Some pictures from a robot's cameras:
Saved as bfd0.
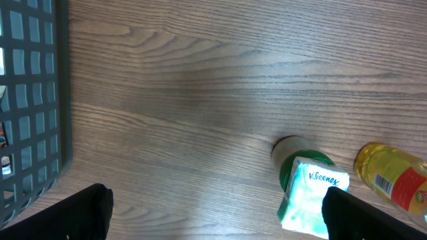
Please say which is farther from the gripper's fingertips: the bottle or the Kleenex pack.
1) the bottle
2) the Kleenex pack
1)
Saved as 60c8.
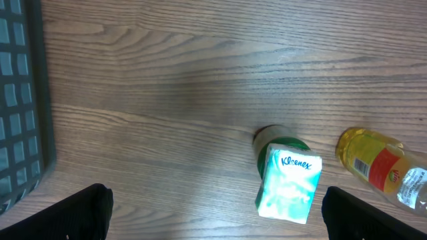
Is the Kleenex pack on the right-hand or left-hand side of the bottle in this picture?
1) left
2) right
1)
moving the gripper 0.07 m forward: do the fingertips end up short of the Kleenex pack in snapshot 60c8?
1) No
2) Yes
2)
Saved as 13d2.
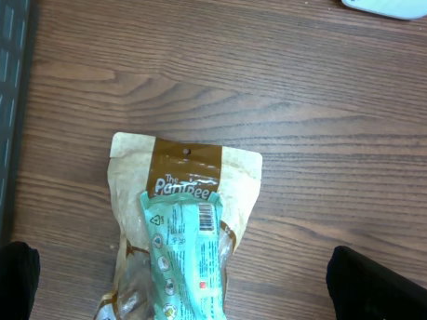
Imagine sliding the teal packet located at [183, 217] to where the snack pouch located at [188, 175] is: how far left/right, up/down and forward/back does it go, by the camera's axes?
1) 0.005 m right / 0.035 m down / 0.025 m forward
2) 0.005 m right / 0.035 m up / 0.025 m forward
2)
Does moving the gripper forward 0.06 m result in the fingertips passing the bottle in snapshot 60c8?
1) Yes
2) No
2)
